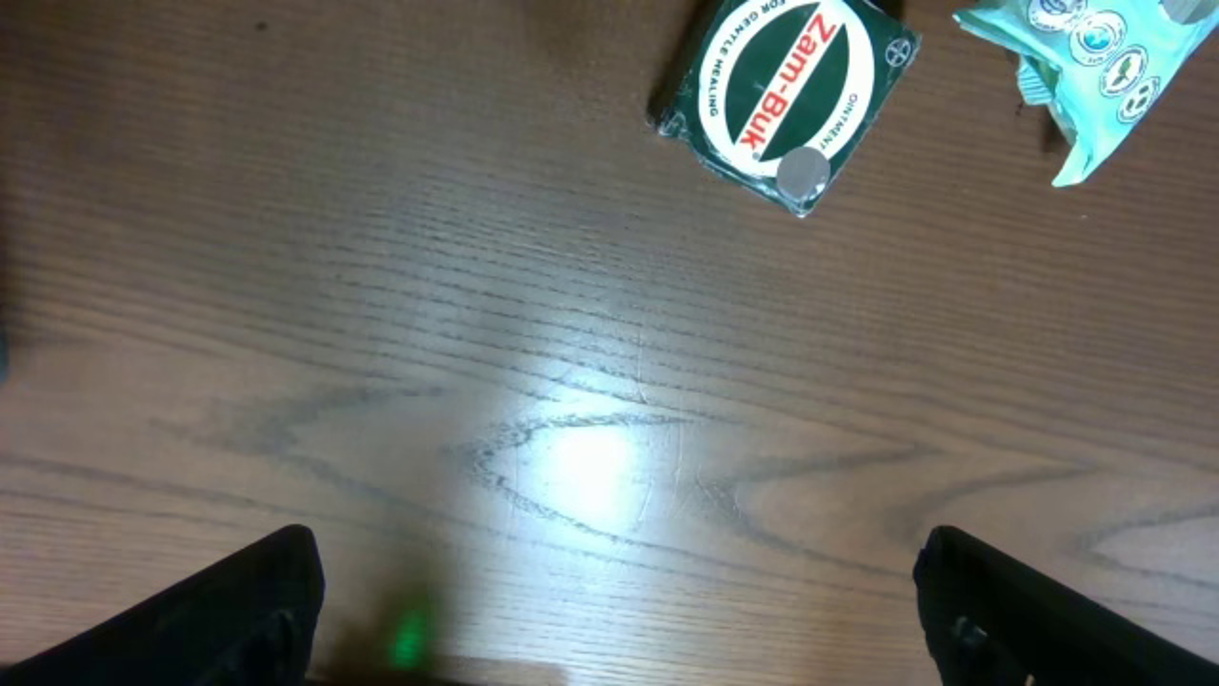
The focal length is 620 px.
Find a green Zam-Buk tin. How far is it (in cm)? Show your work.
Pixel: (797, 63)
Edge pixels: (705, 31), (863, 133)
Apparent size = sqrt((863 - 705)**2 + (133 - 31)**2) = 188 px
Real size ~ 6.0 cm
Distance = focal length * real size / apparent size = 620 * 6.0 / 188 = 19.8 cm
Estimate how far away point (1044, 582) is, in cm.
7.2
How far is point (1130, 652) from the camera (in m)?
0.059
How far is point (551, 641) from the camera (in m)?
0.331
